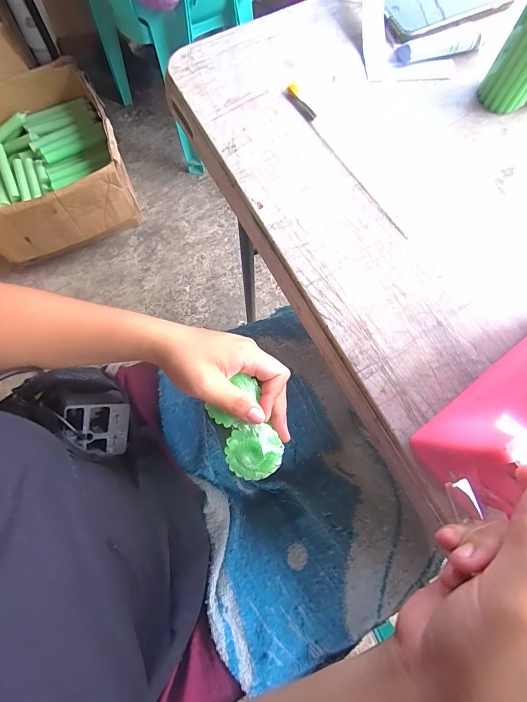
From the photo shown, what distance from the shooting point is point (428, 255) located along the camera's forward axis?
0.327 meters

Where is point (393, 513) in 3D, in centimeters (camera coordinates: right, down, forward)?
(15.0, 18.7, 41.0)

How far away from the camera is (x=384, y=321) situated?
31.2 cm

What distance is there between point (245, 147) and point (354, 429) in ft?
1.244

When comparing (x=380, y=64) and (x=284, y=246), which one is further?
(x=380, y=64)

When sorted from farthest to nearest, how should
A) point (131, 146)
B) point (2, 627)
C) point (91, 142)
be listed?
point (131, 146) → point (91, 142) → point (2, 627)

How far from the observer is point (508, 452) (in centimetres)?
19.7

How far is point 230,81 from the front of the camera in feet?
1.230

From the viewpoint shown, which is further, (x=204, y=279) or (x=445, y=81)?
(x=204, y=279)

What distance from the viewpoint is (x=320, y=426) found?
482 millimetres

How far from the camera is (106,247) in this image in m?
1.115

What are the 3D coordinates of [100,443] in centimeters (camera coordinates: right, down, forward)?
(-16.0, 9.1, 34.8)

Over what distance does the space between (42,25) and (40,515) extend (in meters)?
1.520

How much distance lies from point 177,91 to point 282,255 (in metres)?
0.225

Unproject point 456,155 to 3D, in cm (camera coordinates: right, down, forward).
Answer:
(19.6, -19.8, 36.0)

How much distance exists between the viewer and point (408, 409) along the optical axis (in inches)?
11.62

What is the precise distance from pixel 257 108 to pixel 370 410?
1.067 ft

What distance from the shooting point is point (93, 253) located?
1114 millimetres

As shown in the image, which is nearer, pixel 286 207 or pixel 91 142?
pixel 286 207

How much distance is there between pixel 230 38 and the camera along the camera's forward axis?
393mm

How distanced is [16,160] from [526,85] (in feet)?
3.941

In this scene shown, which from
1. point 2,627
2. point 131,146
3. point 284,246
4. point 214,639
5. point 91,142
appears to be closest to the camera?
point 2,627

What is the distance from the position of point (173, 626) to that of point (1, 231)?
38.83 inches
